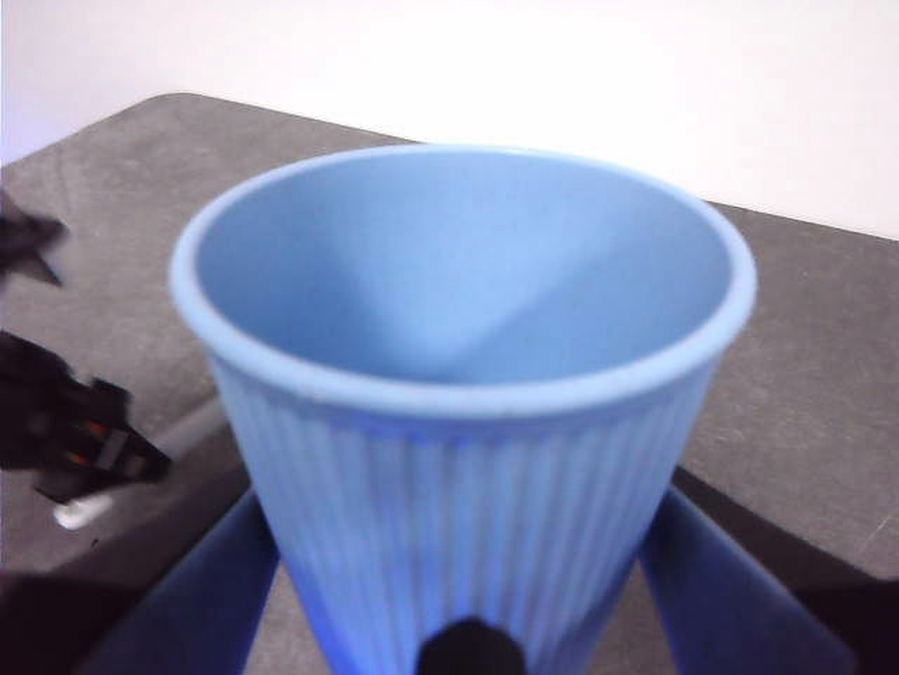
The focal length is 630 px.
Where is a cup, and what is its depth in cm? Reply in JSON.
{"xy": [464, 341], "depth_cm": 13.3}
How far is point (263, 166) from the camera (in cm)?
80.1
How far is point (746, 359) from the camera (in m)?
0.555
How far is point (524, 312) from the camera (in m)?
0.126
